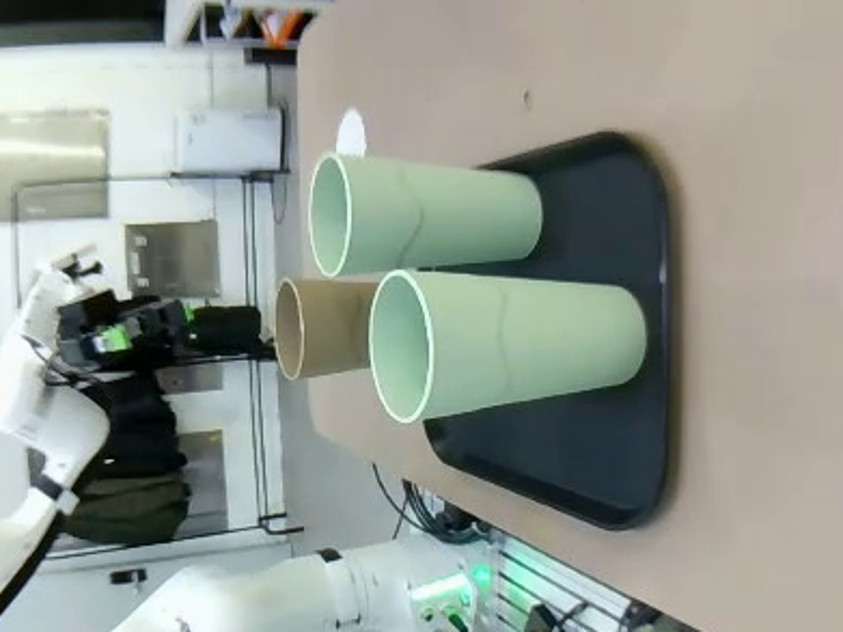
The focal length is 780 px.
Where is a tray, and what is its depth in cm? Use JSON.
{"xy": [578, 454], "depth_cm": 55.8}
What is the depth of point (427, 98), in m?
0.707
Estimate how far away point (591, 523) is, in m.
0.529
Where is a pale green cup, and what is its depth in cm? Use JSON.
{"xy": [460, 341], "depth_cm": 41.0}
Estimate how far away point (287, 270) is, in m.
4.023
